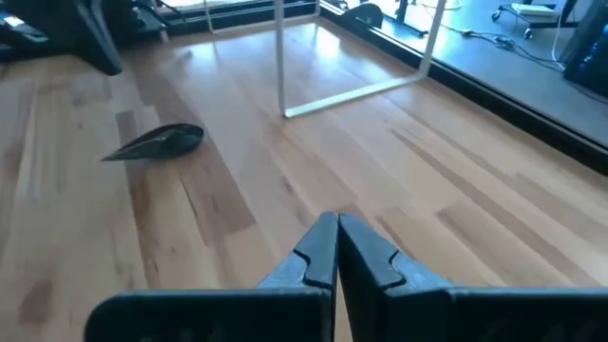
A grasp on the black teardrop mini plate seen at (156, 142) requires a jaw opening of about 2.9 cm.
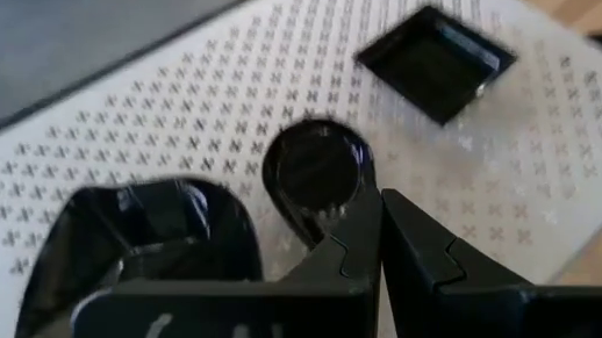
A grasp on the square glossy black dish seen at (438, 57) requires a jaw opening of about 5.9 cm.
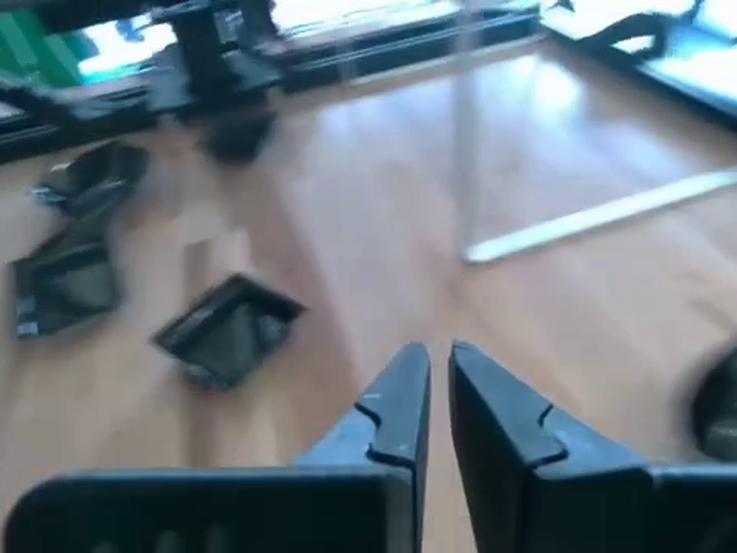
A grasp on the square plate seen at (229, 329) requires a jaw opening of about 6.1 cm.
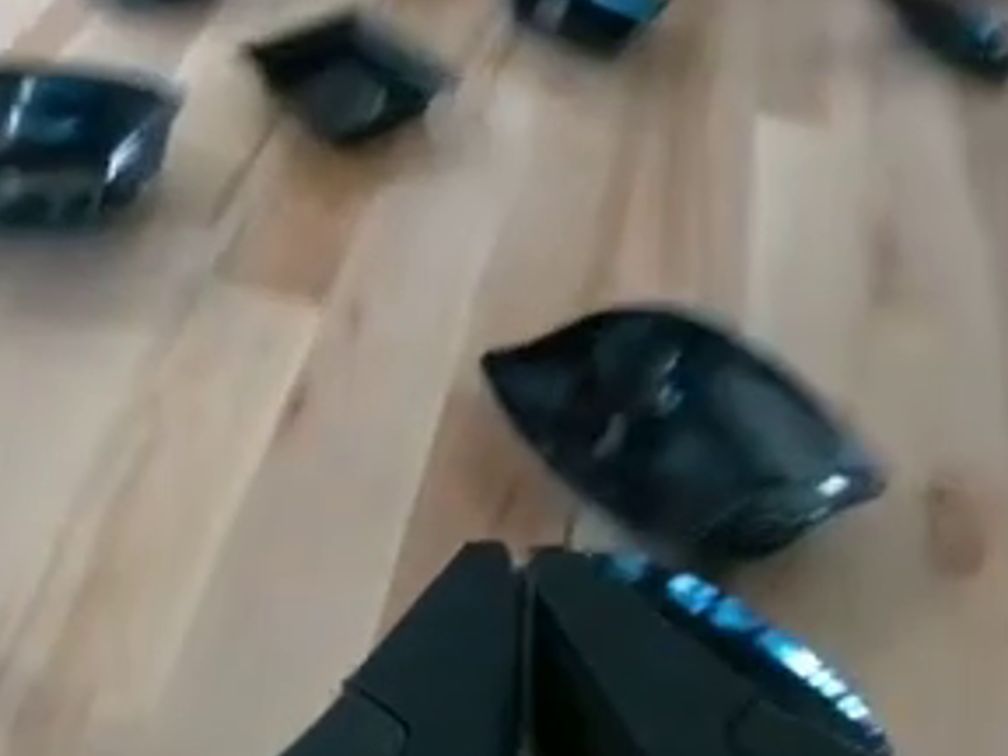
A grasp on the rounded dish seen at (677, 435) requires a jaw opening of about 8.7 cm.
